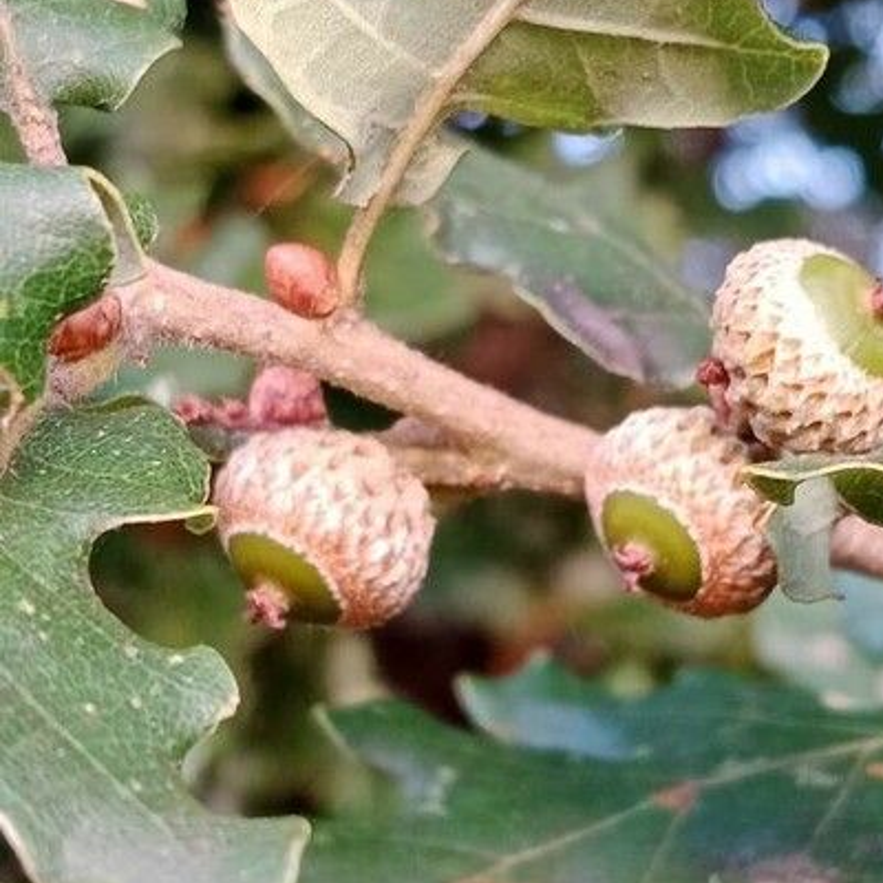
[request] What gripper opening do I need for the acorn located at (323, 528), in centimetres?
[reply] 1.4 cm.
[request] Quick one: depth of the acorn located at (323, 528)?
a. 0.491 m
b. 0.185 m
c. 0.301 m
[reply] b
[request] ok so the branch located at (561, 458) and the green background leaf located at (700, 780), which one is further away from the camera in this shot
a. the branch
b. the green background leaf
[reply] b
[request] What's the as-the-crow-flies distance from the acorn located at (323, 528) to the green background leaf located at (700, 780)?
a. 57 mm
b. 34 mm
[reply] a
